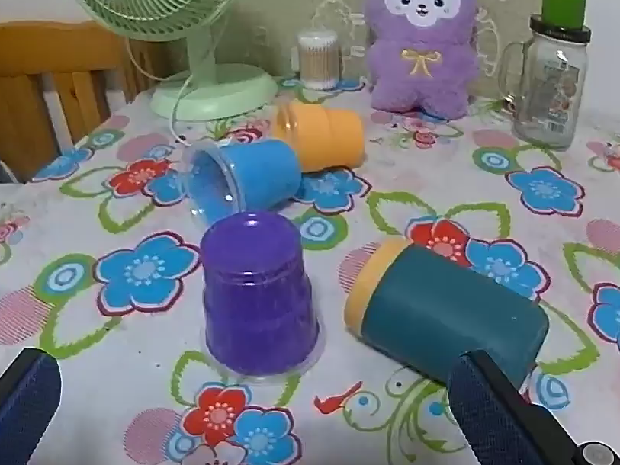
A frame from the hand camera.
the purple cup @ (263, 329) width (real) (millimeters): 57
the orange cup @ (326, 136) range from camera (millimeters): 406
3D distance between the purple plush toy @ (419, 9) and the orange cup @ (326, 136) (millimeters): 226
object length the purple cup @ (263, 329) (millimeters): 92
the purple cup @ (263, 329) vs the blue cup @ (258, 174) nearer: purple cup
